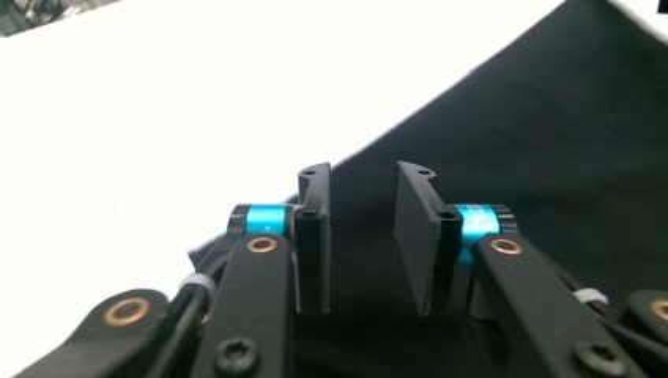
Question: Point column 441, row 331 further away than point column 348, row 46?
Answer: no

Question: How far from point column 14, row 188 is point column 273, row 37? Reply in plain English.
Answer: Between point column 273, row 37 and point column 14, row 188, the distance is 200 mm.

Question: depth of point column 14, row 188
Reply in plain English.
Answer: Point column 14, row 188 sits 187 mm from the camera.

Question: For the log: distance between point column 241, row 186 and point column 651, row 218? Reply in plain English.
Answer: Point column 241, row 186 and point column 651, row 218 sit about 221 mm from each other.

